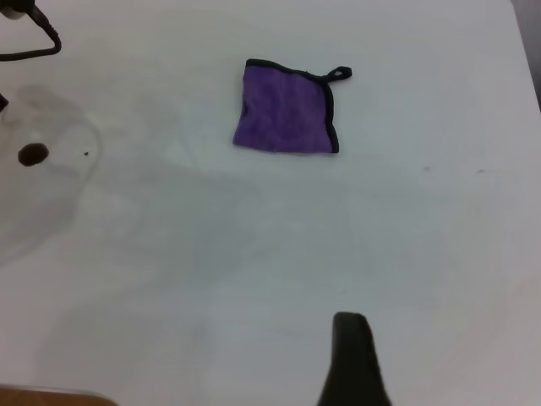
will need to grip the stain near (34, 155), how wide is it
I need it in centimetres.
I'd put it at 3.2cm.
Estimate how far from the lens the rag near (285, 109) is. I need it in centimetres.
Maybe 58.1cm.
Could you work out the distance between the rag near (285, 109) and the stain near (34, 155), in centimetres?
Around 27.6cm.
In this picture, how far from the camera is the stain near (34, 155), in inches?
Approximately 21.9in.
